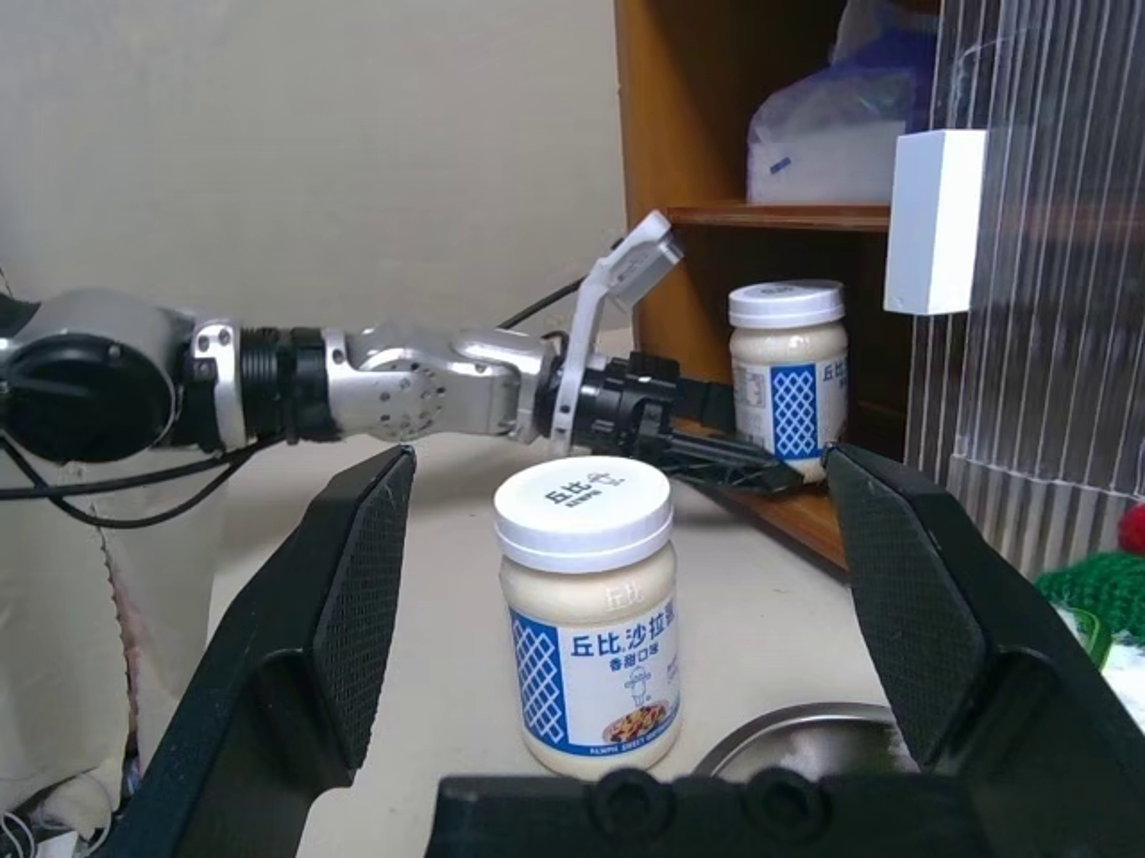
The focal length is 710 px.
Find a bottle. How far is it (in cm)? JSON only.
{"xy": [582, 519], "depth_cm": 21.4}
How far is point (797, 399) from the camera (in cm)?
35.2
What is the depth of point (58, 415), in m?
0.287
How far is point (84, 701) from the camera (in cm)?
99.8
